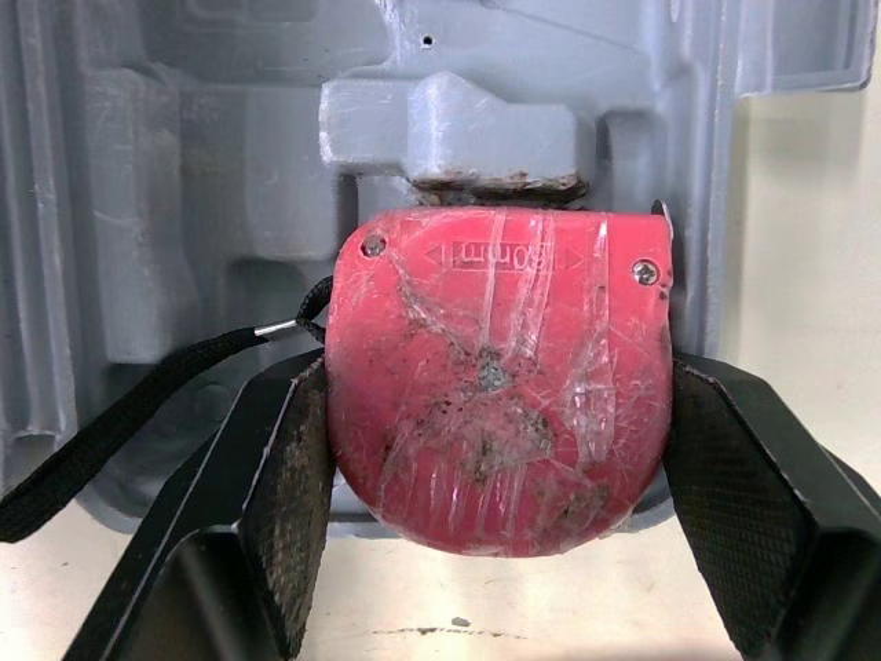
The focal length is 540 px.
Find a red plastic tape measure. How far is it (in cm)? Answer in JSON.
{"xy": [500, 336], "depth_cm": 8.4}
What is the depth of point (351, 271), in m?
0.09
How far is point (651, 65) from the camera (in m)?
0.11
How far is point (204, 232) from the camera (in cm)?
10.7
